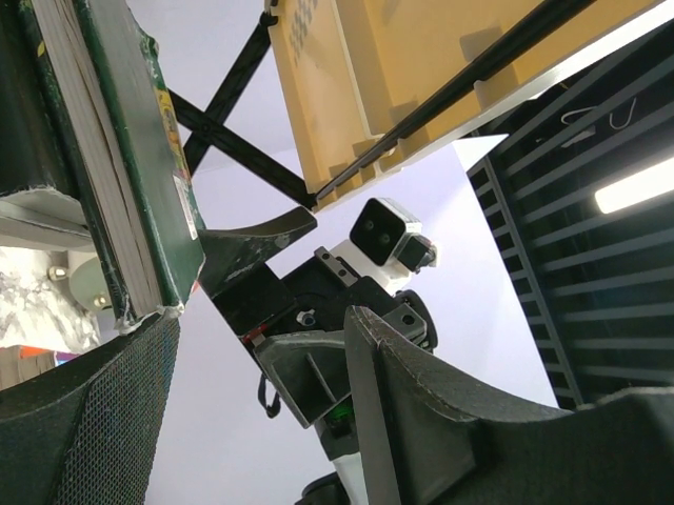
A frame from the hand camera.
[request] Lateral shift needed to align the end effector with the dark green book at pixel (19, 176) (cm)? No need to be exact. Don't use digits.
[reply] five centimetres to the left
